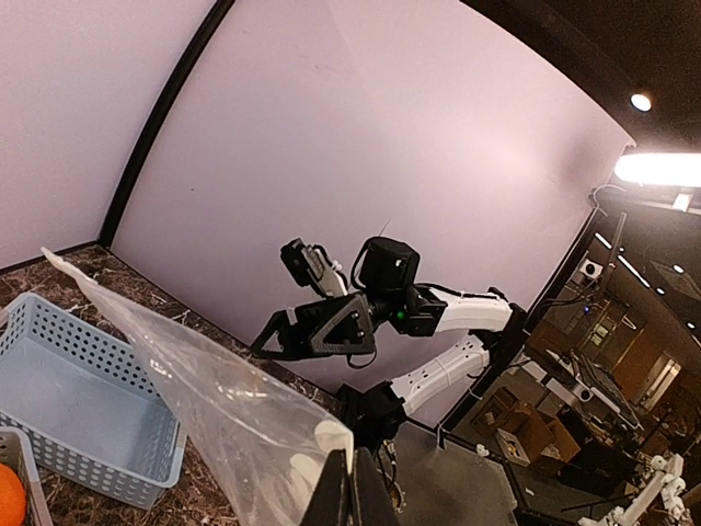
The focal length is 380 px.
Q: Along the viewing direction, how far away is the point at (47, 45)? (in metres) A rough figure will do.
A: about 0.38 m
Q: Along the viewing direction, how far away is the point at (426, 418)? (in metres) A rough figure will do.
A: about 0.91 m
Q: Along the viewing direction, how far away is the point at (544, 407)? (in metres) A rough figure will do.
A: about 3.46 m
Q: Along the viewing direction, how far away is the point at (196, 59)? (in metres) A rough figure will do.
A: about 0.76 m
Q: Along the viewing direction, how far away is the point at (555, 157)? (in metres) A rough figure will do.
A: about 0.74 m
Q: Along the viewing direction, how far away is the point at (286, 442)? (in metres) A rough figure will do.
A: about 0.09 m
